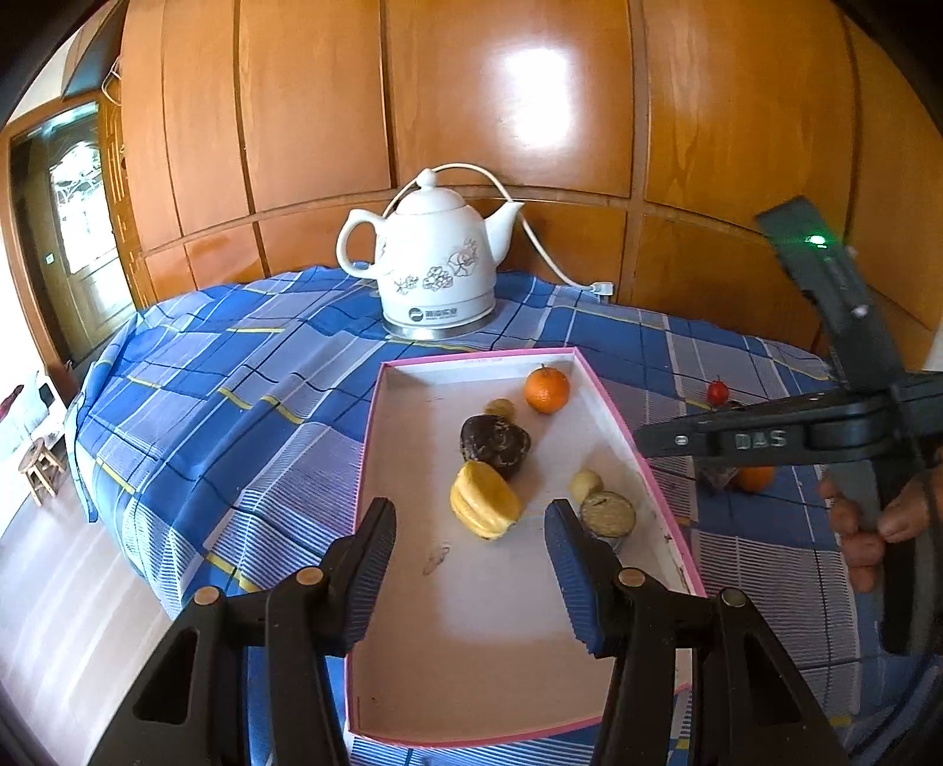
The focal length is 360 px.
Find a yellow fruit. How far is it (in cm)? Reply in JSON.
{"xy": [482, 501], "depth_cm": 20.7}
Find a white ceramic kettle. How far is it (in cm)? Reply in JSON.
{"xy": [437, 259], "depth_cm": 36.6}
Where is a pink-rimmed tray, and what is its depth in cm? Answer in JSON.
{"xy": [470, 653], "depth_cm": 16.2}
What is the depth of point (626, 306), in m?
0.51
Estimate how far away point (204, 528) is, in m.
0.21
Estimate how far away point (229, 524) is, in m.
0.23
